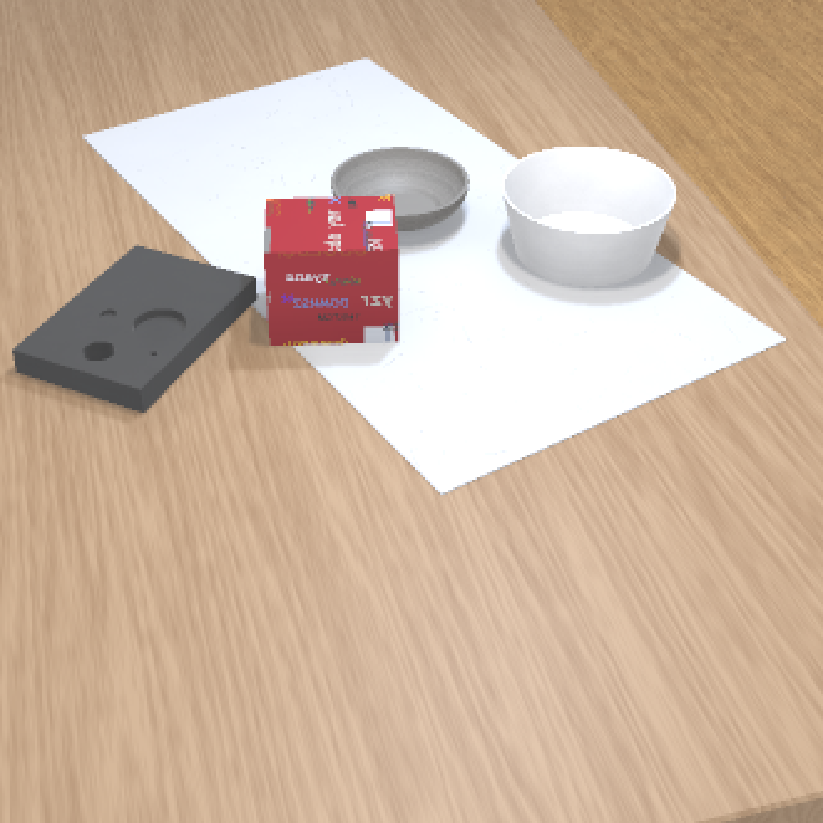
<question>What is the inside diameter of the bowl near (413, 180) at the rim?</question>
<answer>9.8 centimeters.</answer>
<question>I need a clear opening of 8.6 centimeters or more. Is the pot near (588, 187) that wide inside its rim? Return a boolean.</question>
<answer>True</answer>
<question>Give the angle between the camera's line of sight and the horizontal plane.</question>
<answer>39°.</answer>
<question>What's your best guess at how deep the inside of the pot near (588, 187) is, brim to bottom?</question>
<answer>5.0 centimeters.</answer>
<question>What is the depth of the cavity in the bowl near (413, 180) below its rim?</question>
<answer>2.6 centimeters.</answer>
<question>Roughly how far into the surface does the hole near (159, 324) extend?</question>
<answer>0.6 centimeters.</answer>
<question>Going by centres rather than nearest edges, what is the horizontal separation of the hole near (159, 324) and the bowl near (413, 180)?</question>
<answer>23.4 centimeters.</answer>
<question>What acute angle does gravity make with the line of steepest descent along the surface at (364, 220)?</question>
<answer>90°.</answer>
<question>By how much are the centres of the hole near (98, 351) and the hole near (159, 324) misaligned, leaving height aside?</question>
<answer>4.6 centimeters.</answer>
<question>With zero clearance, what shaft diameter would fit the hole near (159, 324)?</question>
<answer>3.6 centimeters.</answer>
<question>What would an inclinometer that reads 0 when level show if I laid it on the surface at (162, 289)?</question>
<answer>0°.</answer>
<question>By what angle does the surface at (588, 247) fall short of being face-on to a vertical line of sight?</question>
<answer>77°.</answer>
